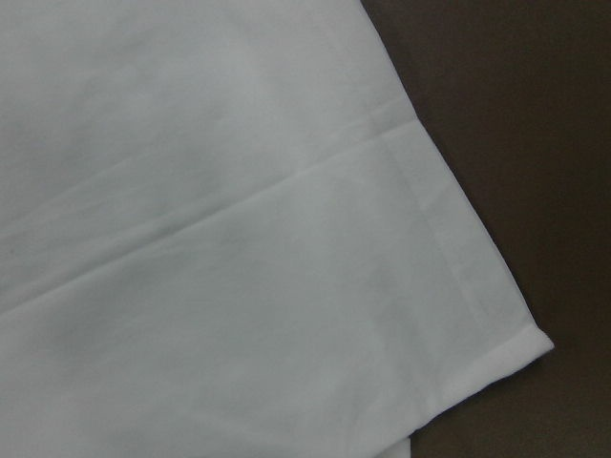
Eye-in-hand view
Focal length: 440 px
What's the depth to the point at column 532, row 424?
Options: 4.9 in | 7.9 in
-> 7.9 in
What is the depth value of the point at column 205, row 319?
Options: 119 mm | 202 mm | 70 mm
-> 202 mm
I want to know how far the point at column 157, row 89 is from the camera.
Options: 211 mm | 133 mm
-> 211 mm
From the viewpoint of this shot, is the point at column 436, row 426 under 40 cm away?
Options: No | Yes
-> Yes
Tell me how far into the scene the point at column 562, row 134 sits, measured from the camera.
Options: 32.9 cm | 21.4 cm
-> 21.4 cm
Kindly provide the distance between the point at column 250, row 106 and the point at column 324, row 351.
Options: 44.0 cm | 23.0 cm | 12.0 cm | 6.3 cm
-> 12.0 cm
